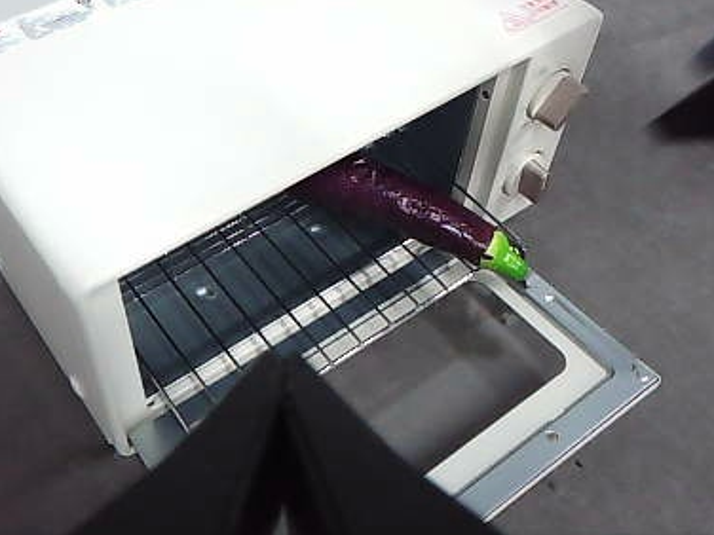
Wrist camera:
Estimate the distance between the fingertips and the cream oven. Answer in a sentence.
The gap is 39.3 cm.

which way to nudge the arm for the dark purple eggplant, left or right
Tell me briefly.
My answer: right.

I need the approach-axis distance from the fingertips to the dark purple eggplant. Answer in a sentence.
That'd be 40.9 cm.

